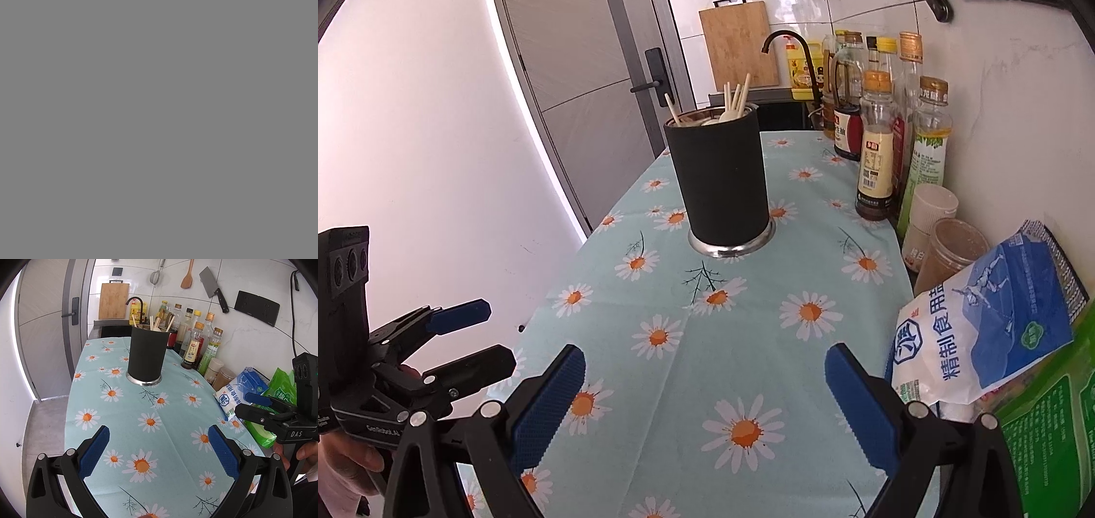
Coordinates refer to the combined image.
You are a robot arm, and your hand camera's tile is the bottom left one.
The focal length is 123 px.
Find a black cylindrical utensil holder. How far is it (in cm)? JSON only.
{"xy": [147, 354], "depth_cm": 31.1}
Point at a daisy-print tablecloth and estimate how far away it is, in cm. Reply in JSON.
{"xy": [138, 410], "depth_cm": 29.2}
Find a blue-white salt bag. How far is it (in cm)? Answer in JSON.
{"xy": [240, 390], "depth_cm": 32.0}
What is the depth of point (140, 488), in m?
0.157
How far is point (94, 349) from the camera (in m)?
0.500
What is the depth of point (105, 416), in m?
0.257
